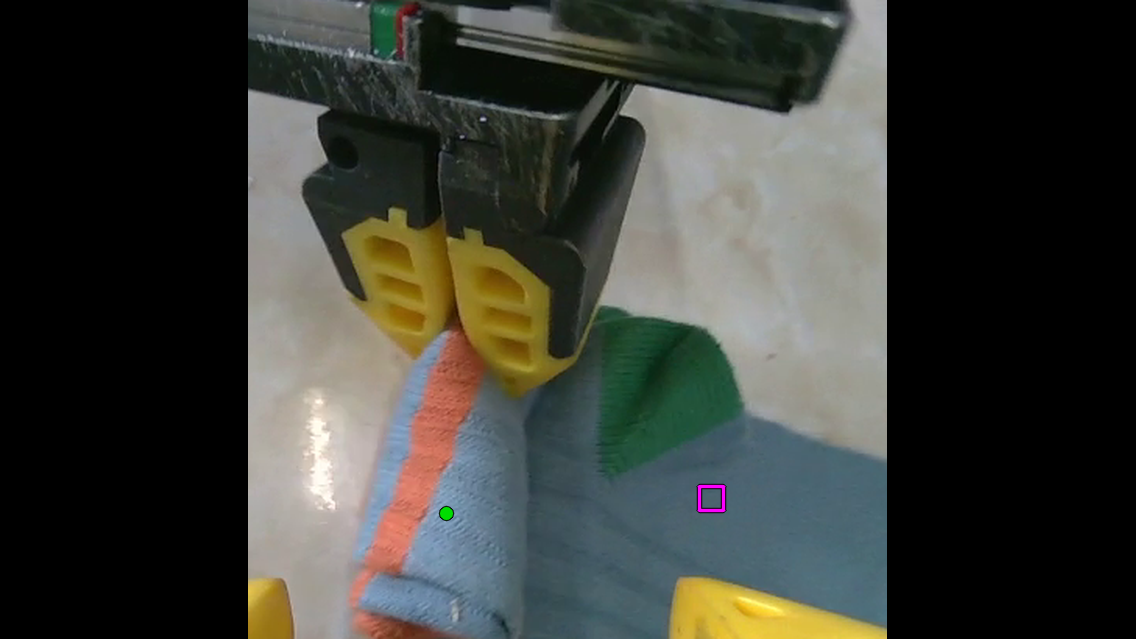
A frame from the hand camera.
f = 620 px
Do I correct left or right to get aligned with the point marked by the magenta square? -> right
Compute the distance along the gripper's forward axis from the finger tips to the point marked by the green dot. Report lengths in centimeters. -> approx. 3.3 cm
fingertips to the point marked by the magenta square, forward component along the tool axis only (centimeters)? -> approx. 8.0 cm
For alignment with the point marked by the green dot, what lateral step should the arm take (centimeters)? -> left: 0.7 cm
